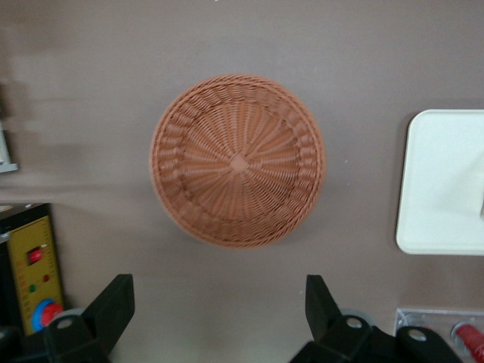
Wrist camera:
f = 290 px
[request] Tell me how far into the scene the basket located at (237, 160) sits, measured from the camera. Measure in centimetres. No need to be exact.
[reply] Somewhere near 53cm.
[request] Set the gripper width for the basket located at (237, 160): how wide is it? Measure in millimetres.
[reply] roughly 287mm
